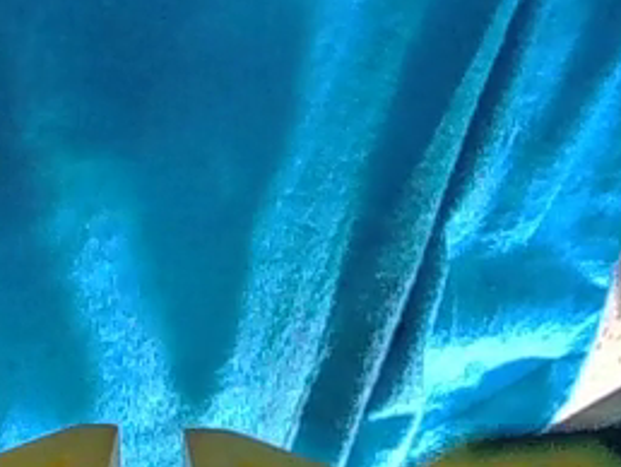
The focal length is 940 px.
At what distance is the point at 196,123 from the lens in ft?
0.47

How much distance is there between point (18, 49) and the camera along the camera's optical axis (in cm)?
11.6

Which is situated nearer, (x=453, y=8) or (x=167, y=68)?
(x=167, y=68)

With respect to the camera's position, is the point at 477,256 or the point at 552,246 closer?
the point at 477,256

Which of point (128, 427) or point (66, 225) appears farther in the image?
point (128, 427)

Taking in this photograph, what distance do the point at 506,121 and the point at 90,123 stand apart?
106mm

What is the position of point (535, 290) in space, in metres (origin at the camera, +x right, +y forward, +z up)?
(0.057, 0.261, -0.014)

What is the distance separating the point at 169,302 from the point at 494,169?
9.0cm

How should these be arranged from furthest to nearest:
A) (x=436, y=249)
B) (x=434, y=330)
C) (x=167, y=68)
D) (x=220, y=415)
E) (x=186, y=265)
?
(x=434, y=330), (x=436, y=249), (x=220, y=415), (x=186, y=265), (x=167, y=68)

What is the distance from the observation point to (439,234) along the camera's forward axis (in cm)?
20.8

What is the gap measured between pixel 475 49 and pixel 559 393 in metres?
0.17

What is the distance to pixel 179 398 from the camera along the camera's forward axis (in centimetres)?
17.2

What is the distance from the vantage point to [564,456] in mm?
180

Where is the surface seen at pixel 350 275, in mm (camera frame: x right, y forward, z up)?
(7, 194, -8)

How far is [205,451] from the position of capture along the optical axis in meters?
0.08

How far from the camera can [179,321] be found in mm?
162

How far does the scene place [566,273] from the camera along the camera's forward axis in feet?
0.88

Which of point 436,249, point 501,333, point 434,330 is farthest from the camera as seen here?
point 501,333

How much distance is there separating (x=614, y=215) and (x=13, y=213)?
18.1 centimetres

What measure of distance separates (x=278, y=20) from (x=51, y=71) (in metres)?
0.04

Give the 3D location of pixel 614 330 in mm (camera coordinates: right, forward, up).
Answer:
(99, 339, -31)

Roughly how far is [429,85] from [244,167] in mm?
45

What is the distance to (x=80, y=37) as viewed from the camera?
122mm
